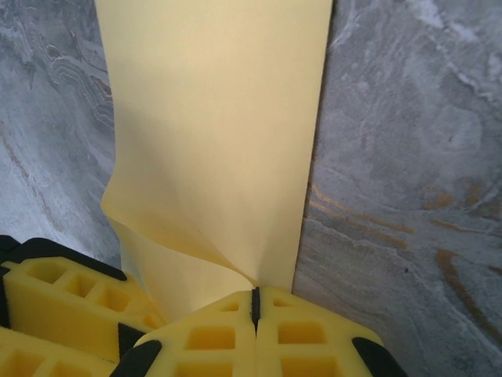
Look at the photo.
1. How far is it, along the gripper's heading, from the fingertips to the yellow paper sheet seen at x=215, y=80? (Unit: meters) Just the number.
0.026
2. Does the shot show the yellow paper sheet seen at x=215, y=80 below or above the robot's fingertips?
above
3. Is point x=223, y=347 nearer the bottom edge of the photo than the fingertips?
yes
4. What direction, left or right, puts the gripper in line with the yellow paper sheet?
left
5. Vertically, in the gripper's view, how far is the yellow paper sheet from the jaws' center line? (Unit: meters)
up 0.062
